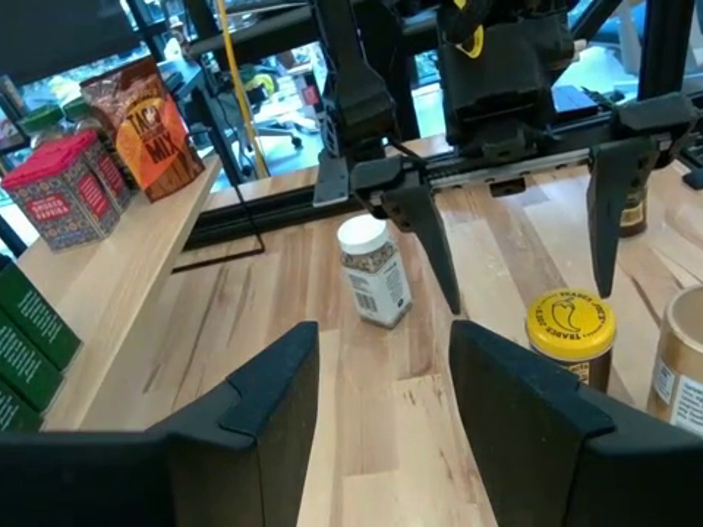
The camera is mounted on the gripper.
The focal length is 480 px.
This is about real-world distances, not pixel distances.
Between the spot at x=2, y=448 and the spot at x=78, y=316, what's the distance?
~36.8 centimeters
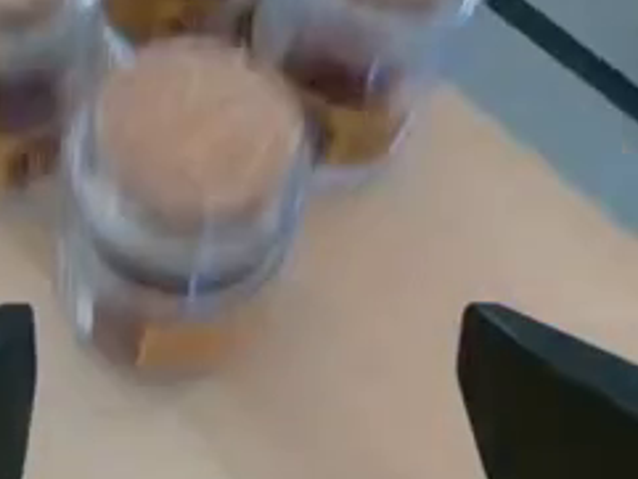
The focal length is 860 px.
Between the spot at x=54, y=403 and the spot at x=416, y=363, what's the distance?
~7.3 centimeters
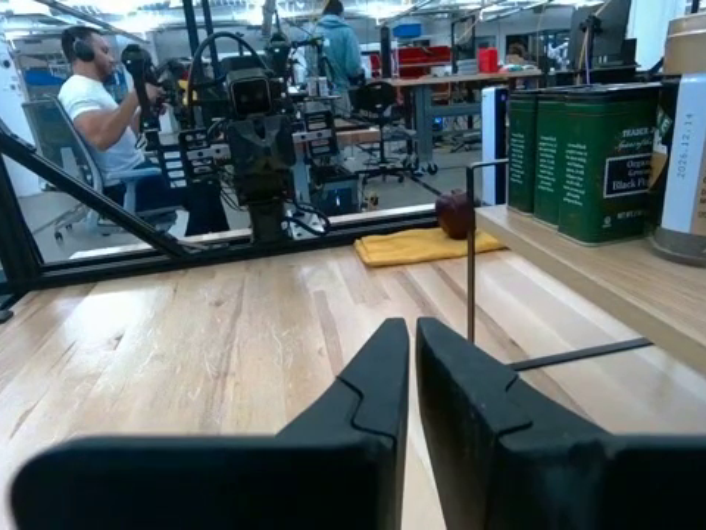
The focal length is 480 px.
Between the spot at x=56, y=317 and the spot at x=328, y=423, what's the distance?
~64.3 centimeters
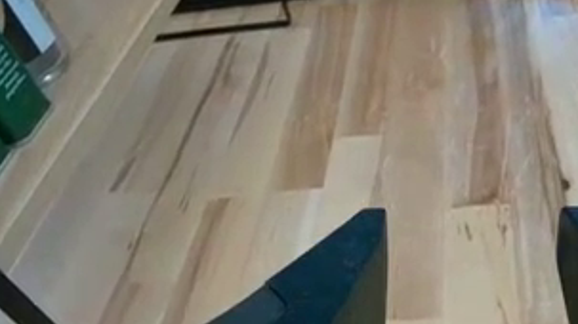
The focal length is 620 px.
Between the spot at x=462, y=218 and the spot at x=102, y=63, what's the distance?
~23.5 centimeters
